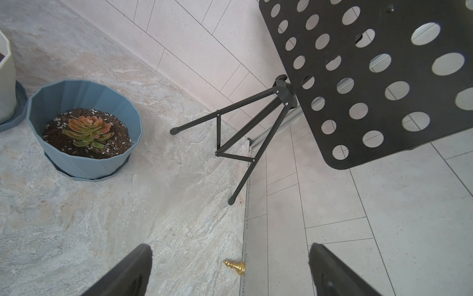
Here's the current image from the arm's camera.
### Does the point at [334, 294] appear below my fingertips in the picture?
Yes.

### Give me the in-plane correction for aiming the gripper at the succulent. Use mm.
Left by 242 millimetres, up by 4 millimetres.

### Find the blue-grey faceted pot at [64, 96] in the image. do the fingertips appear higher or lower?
Lower.

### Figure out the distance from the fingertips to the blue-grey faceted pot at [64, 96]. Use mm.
357 millimetres.

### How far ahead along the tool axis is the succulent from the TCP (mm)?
210 millimetres.

